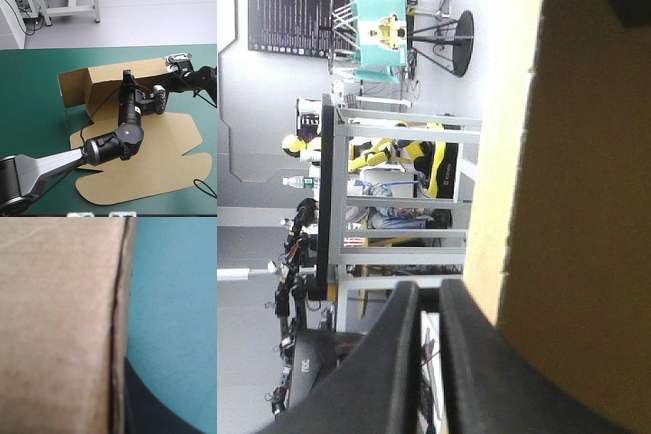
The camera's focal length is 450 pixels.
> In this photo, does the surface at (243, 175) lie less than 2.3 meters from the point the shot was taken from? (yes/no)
No
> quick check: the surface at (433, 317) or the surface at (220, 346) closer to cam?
The surface at (433, 317)
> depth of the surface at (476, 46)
Approximately 3.11 meters
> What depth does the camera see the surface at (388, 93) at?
Approximately 5.23 meters
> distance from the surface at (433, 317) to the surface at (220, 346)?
Approximately 2.29 meters
